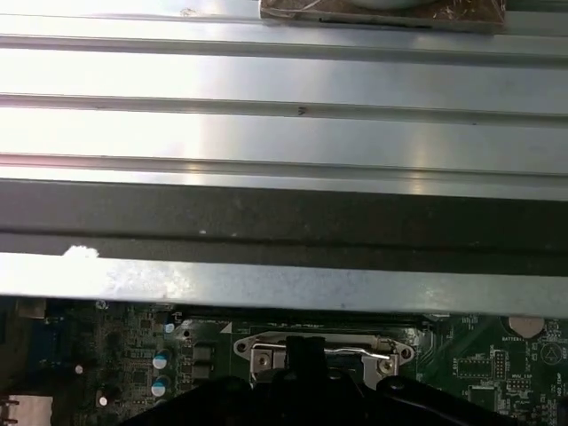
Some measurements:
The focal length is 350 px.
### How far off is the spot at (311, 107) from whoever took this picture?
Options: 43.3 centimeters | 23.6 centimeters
23.6 centimeters

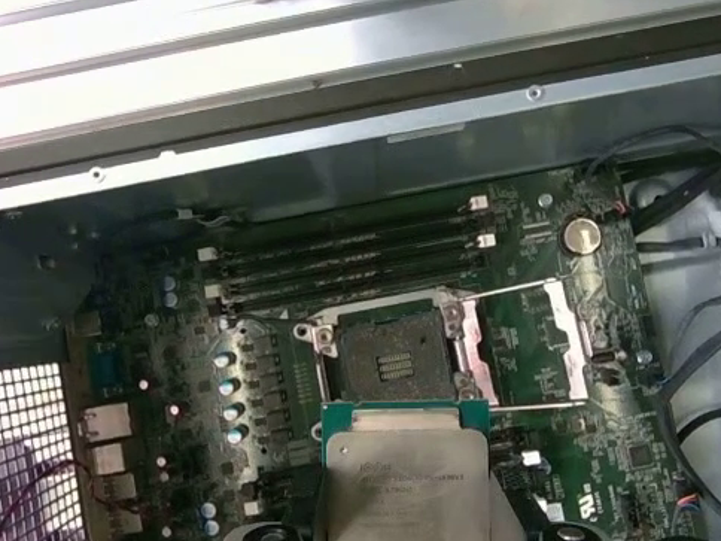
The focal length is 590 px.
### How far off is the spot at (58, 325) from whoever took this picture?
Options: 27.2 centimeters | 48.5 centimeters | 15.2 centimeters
27.2 centimeters

